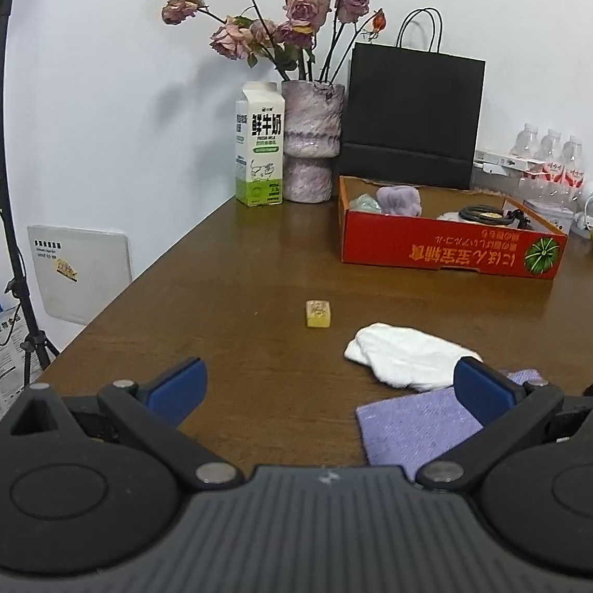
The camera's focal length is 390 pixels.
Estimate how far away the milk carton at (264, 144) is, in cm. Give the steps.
Physical span ≈ 9.0 cm
Opposite edges: (235, 144), (283, 145)
Apparent span = √((283 - 235)² + (145 - 144)²) = 48 px
Depth = focal length · physical span / apparent span = 390 · 9.0 / 48 = 73.1 cm
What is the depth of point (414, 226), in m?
0.48
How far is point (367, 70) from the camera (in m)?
0.66
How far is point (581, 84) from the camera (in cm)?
69.5
